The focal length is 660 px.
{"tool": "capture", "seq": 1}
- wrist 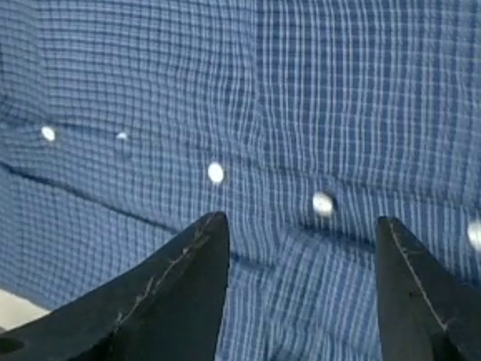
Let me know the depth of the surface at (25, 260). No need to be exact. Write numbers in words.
Fifty-nine centimetres.

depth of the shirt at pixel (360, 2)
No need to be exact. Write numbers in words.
Thirty-three centimetres.

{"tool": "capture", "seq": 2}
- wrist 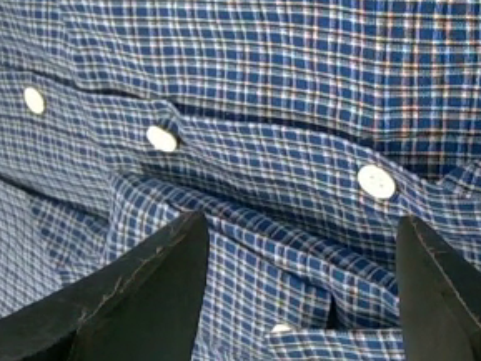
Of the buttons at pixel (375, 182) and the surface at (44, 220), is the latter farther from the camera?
Yes.

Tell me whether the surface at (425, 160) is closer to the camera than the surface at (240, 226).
Yes.

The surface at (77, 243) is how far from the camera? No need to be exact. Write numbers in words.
Thirty-three centimetres.

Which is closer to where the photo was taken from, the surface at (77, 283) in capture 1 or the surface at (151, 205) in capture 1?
The surface at (151, 205) in capture 1.

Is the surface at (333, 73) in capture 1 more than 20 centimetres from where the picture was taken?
Yes.

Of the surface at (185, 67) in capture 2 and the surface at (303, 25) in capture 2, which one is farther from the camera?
The surface at (185, 67) in capture 2.

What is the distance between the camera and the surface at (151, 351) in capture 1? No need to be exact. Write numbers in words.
Nine centimetres.

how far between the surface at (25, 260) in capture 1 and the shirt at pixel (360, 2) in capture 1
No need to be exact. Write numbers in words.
Thirty-nine centimetres.

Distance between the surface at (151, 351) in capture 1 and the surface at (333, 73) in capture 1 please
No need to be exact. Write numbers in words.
Twenty-eight centimetres.

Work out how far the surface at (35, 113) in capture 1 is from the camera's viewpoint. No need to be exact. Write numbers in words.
Fifty-four centimetres.

